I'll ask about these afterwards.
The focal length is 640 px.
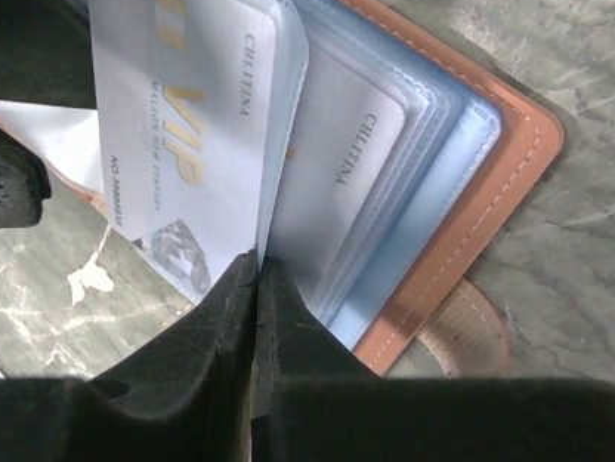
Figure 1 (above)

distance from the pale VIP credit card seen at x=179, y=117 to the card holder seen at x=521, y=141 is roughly 2.9in
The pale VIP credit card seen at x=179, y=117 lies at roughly 5.6in from the camera.
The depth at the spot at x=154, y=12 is 5.1in.
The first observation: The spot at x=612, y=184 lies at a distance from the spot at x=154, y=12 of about 3.7in.
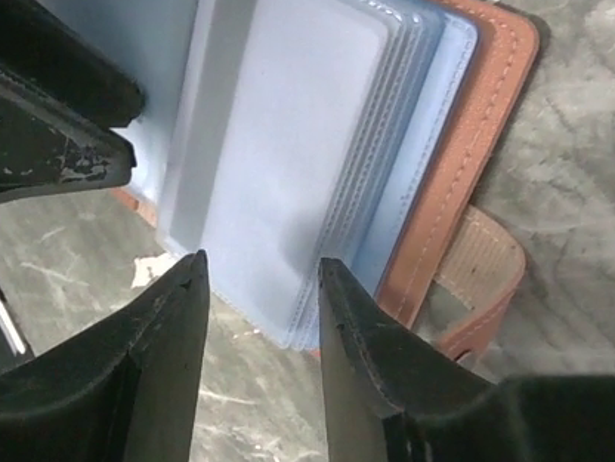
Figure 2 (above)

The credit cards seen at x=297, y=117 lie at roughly 5.8in from the camera.
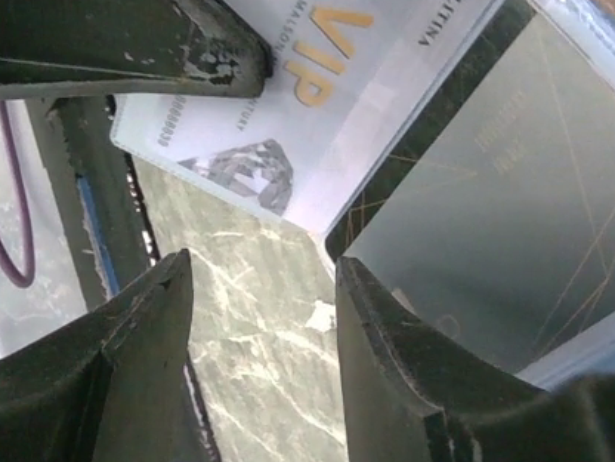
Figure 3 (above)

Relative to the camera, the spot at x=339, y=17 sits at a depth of 5.3in.
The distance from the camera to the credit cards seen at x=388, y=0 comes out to 5.1in.
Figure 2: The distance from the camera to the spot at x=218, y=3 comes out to 6.0in.
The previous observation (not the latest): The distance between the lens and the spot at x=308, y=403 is 7.8in.
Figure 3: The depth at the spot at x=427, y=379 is 3.1in.
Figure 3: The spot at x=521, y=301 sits 5.1in from the camera.
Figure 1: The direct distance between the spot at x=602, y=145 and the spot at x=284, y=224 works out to 2.6in.
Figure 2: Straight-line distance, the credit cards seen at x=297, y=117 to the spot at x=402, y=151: 1.0in.
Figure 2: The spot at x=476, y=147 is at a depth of 5.3in.
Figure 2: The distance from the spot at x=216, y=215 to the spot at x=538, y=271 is 3.3in.
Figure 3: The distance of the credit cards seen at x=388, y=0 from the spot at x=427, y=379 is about 3.2in.
